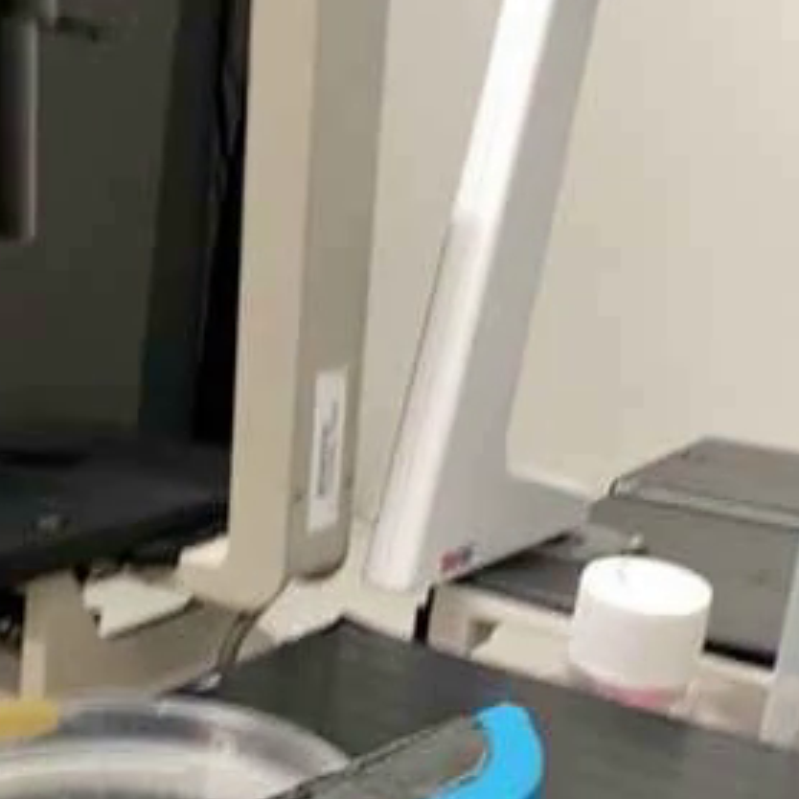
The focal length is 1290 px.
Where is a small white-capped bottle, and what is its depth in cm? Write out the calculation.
Position in the image: (642, 627)
Endpoints: (573, 613), (701, 645)
Apparent size = √((701 − 573)² + (645 − 613)²) = 132 px
Real size ≈ 3.9 cm
Depth = focal length × real size ÷ apparent size = 1290 × 3.9 ÷ 132 = 38.1 cm
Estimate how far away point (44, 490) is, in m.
0.44
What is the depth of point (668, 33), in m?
1.15
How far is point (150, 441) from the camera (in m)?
0.55
